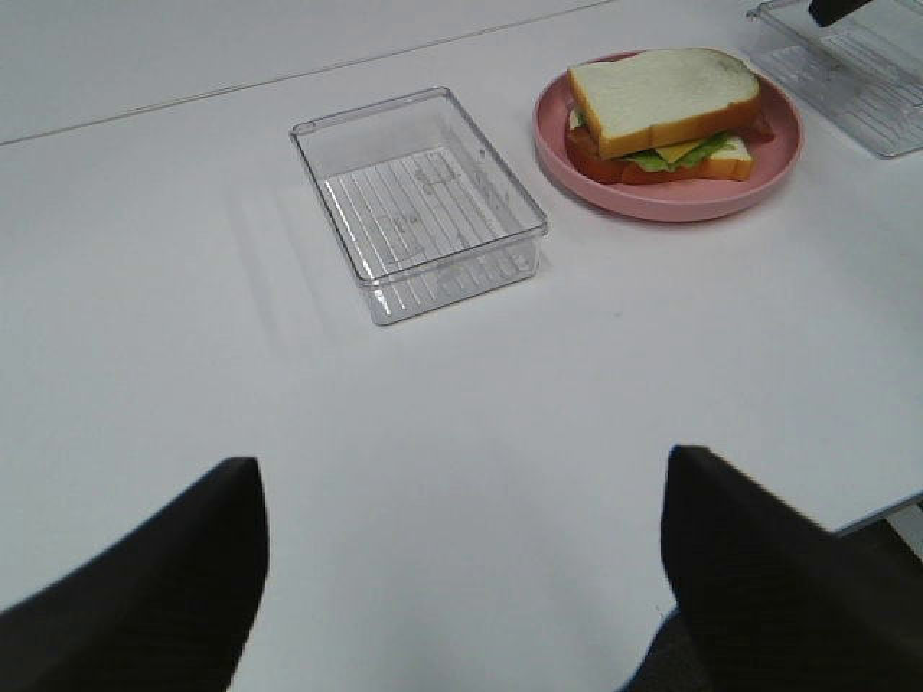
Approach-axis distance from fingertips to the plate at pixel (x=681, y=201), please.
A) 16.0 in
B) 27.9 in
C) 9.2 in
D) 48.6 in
A
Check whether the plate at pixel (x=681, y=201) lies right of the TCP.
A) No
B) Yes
B
